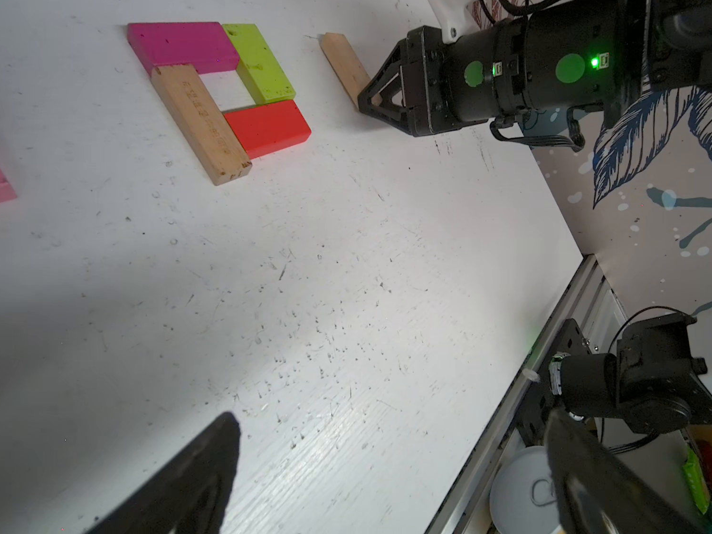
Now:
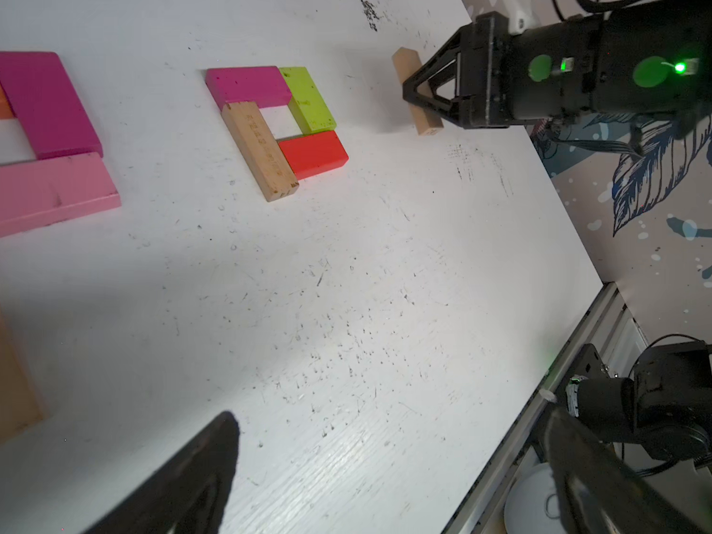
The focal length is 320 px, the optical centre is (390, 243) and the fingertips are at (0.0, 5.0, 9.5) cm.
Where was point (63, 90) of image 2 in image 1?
out of view
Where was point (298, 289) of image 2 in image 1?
[256, 285]
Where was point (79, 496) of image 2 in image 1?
out of view
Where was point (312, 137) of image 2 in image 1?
[266, 108]
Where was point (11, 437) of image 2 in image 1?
out of view
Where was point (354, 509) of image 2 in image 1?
[330, 522]
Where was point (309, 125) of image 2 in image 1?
[262, 94]
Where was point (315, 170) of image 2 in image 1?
[272, 147]
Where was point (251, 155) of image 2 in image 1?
[190, 130]
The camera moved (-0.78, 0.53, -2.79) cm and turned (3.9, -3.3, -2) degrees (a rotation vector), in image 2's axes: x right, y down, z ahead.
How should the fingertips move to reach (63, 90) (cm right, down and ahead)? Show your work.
Match in image 1: out of view, so can't triangulate
Estimated depth: about 18.6 cm
Right of the camera: about -19.1 cm
Down from the camera: about -8.4 cm
From the fingertips = (right, down, depth) - fingertips = (-19.1, -8.4, 18.6) - (0.0, 5.0, 9.5) = (-19.1, -13.4, 9.1) cm
Is that point where the fingertips would close? no
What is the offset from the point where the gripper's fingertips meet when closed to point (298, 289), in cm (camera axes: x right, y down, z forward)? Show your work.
Match in image 1: (256, 285)
Lens distortion: small
With the camera's turn undone = (256, 285) rotated by (-3.9, 3.3, 2) degrees = (274, 302)
Parallax in x = 274 - 298 = -24 px
Pixels from centre = 274 - 390 = -116 px
Depth = (focal length * move right - pixels from centre * move ahead) / parallax = (320 * (-0.78) - (-116) * (-2.79)) / (-24) = (-249.6 - 323.64) / (-24) = -573.24 / (-24) = 23.9 cm
Right of the camera: about -6.8 cm
Down from the camera: about 3.2 cm
From the fingertips = (right, down, depth) - fingertips = (-6.8, 3.2, 23.9) - (0.0, 5.0, 9.5) = (-6.8, -1.8, 14.4) cm
Is that point where the fingertips would close? no
